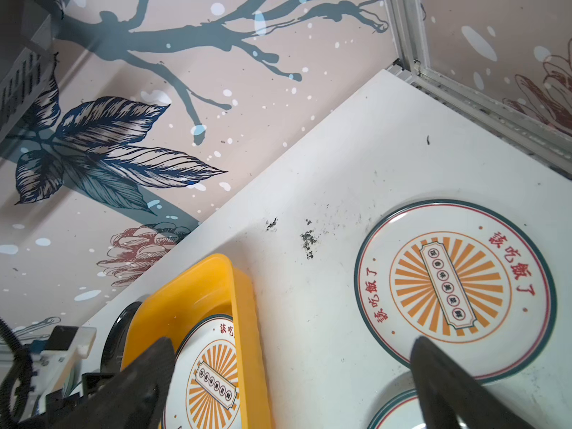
The spot at x=512, y=94 is how far from the camera? No need to be exact. Tell me briefly. Answer: 33 cm or so.
Is the separation between the spot at x=30, y=197 and the camera under 20 cm? (yes/no) Answer: no
What is the true 3D distance from the spot at x=67, y=119 to the spot at x=63, y=389? No need to be exact. Tell me briefly. Answer: Just about 36 cm.
What's the range from the camera to the spot at x=63, y=389? No need to be exact. Answer in a sentence. Answer: That's 29 cm.
